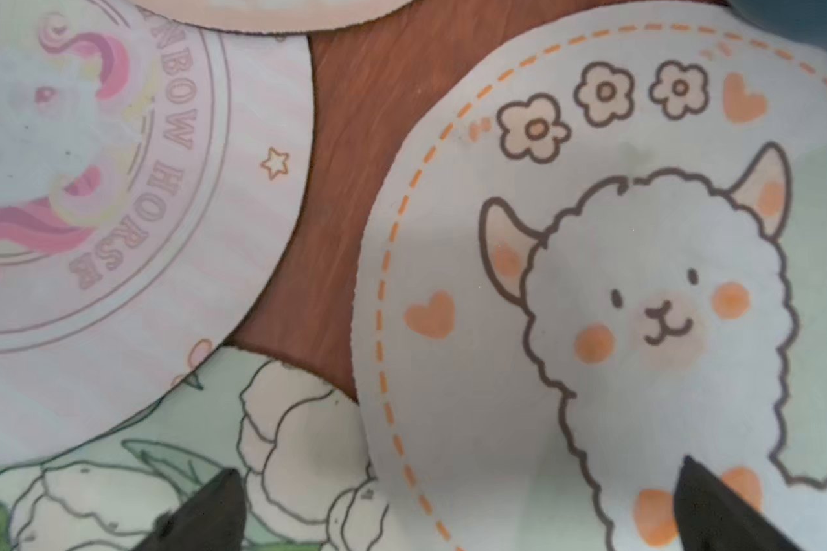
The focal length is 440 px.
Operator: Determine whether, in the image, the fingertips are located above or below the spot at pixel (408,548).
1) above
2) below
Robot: 1
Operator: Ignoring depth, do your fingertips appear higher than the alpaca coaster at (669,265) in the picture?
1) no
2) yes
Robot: 1
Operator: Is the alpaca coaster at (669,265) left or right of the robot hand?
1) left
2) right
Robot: 2
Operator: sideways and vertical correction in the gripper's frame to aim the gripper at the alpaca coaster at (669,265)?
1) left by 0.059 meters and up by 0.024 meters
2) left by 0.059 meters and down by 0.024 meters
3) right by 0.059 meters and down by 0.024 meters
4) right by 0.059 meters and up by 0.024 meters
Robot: 4
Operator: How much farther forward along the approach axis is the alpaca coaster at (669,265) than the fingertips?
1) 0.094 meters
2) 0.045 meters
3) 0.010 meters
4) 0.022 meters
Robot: 2
